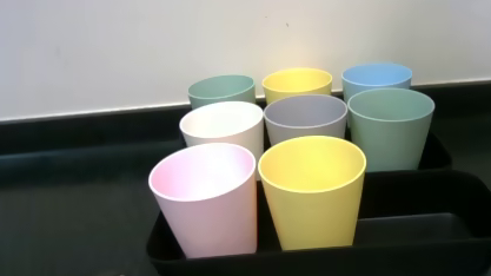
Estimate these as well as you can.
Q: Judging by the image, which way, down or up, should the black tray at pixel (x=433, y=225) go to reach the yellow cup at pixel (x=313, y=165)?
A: up
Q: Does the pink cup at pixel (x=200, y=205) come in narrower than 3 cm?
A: Nope.
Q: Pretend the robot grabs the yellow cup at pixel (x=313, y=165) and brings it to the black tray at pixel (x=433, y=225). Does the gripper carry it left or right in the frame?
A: right
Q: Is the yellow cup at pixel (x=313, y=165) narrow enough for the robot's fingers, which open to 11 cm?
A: Yep.
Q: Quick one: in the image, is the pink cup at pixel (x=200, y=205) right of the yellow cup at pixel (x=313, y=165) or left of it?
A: left
